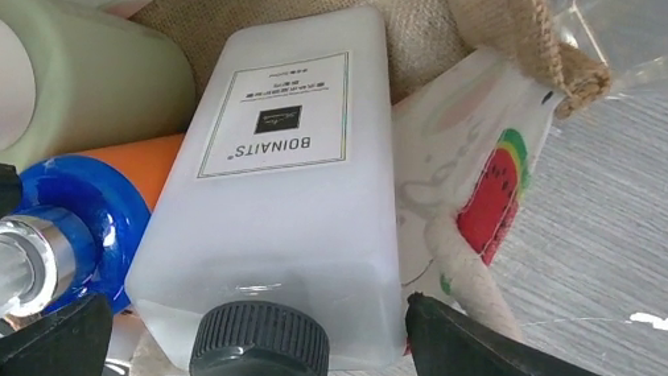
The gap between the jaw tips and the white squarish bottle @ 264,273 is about 22 mm.
